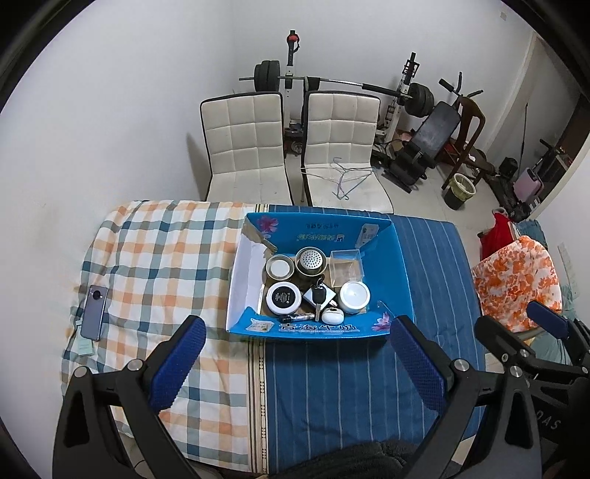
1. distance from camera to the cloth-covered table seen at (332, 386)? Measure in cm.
39.7 centimetres
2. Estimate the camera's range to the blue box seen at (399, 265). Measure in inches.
16.8 inches
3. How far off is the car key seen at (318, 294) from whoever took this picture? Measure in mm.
459 millimetres
